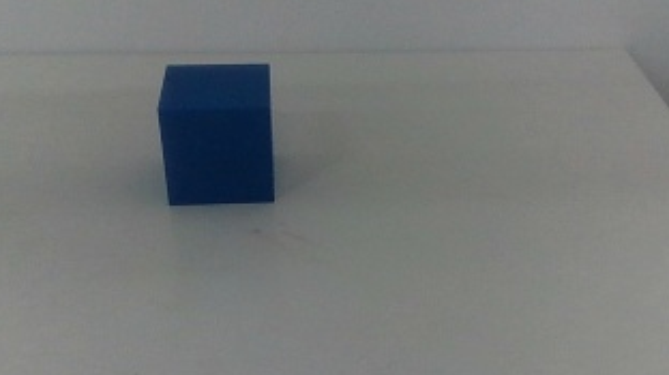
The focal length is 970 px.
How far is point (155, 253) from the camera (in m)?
0.435
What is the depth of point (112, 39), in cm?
64.2
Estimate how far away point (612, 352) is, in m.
0.377
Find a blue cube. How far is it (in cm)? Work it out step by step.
Pixel: (215, 95)
Edge pixels: (213, 66), (218, 203)
Span in the image = sqrt((218 - 213)^2 + (203 - 66)^2) = 137 px
True span ≈ 6.7 cm
Depth = focal length * true span / span in the image = 970 * 6.7 / 137 = 47.4 cm
